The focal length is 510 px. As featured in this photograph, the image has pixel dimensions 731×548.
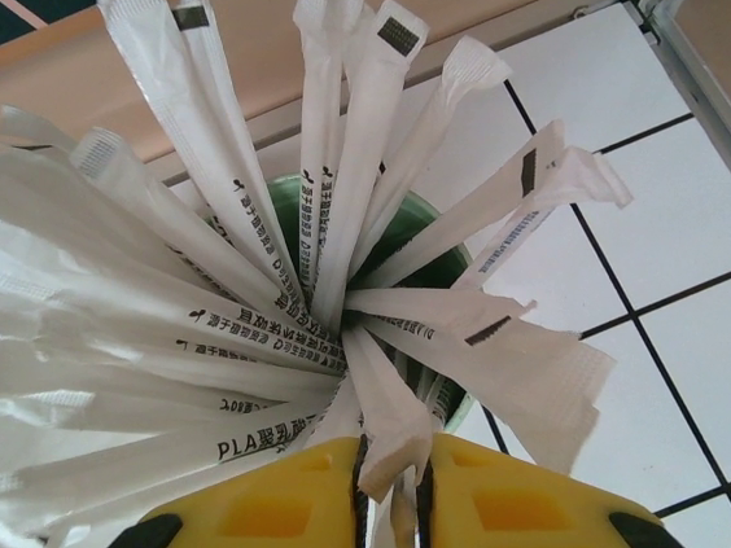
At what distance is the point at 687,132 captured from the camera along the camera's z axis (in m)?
0.313

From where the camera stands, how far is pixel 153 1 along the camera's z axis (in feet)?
0.401

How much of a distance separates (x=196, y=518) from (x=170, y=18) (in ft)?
0.377

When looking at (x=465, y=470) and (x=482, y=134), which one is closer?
(x=465, y=470)

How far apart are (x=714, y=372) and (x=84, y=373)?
1.000ft

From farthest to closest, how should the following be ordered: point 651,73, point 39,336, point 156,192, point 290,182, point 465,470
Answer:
point 651,73, point 290,182, point 156,192, point 39,336, point 465,470

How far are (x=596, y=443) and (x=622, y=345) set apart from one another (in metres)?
0.057

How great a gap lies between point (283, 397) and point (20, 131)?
0.345 feet

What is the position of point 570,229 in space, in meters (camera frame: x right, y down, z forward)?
(0.126, -0.027, 0.309)

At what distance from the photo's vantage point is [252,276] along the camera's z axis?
6.77 inches

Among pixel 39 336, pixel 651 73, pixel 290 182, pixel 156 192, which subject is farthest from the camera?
pixel 651 73

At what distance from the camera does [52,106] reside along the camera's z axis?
311mm

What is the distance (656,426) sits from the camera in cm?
27.5

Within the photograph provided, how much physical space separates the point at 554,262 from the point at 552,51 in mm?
148

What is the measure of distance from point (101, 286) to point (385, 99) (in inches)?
3.23

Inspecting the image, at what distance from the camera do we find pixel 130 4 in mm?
121

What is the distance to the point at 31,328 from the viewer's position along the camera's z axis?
0.114m

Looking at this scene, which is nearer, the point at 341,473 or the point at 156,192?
the point at 341,473

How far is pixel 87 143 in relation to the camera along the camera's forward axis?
0.129 m

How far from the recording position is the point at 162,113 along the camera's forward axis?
136 millimetres

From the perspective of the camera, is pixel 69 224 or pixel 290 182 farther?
pixel 290 182

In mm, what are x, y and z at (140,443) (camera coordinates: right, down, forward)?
(-56, 42, 129)

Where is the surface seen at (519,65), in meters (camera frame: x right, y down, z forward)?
(0.104, -0.141, 0.341)
